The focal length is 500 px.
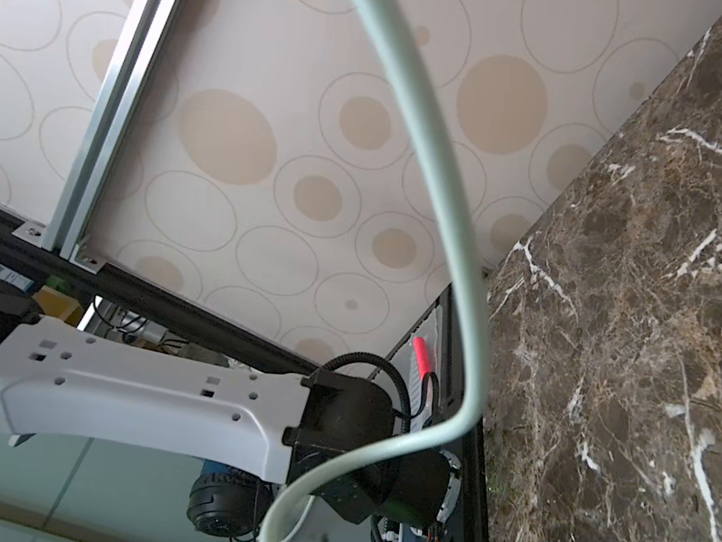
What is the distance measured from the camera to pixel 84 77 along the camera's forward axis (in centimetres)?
64.2

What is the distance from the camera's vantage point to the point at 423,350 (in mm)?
631

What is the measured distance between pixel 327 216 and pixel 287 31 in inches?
7.93

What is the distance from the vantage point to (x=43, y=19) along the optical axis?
0.618 metres

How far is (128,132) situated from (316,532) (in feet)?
1.637

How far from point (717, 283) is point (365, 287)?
498 millimetres

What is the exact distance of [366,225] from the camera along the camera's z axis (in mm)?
677

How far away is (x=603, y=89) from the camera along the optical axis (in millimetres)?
532

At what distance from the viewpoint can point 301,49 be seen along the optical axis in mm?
576

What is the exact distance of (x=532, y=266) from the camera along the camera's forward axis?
515mm

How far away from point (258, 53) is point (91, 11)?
0.515 ft

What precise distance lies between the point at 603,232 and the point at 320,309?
44.0 cm

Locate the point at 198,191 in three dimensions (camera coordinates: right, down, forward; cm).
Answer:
(-18.2, -8.8, 69.0)

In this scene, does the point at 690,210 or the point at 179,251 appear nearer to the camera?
the point at 690,210

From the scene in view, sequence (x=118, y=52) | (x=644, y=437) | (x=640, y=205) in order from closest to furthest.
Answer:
(x=644, y=437) → (x=640, y=205) → (x=118, y=52)

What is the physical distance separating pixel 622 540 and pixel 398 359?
18.73 inches

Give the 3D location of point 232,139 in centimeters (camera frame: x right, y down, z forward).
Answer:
(-13.4, -13.9, 64.5)

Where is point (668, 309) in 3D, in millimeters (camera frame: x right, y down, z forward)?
(211, 25, 307)

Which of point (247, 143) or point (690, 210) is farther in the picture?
point (247, 143)

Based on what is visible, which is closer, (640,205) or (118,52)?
(640,205)

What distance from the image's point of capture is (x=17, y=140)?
2.289 ft

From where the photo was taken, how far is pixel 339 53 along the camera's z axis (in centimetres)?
57.1

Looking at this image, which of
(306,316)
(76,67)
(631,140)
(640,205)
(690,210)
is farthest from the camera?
(306,316)
